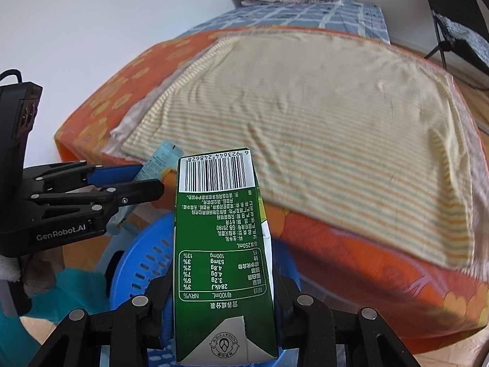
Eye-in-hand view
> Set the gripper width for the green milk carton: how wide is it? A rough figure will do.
4 centimetres.
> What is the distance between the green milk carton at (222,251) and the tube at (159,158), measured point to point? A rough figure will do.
13 centimetres.
